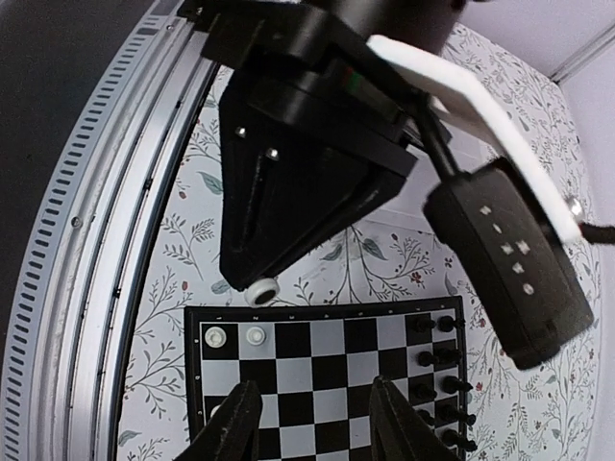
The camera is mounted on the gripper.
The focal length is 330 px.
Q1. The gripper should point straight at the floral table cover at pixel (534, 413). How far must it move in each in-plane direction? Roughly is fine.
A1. 0.31 meters right and 0.29 meters down, roughly.

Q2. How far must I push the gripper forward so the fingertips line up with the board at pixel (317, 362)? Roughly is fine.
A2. 0.13 meters in the pointing direction.

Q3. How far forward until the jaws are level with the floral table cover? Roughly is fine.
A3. Looks like 0.13 meters.

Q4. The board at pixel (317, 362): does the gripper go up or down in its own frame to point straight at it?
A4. Shift down.

